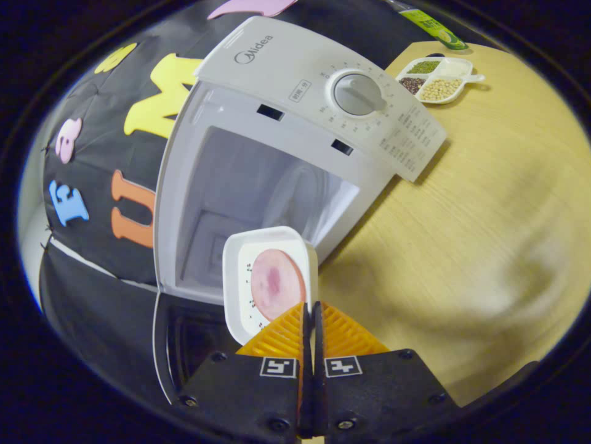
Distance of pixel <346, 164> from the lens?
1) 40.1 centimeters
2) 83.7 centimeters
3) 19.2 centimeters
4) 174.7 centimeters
3)
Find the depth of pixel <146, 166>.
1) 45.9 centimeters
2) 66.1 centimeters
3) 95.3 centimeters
1)
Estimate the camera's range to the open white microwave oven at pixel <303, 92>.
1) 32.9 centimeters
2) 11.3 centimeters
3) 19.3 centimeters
2)
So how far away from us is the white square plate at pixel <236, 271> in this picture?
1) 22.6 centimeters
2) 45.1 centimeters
1)
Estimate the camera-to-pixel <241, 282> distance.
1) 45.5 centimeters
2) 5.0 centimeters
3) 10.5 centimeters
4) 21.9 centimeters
4)
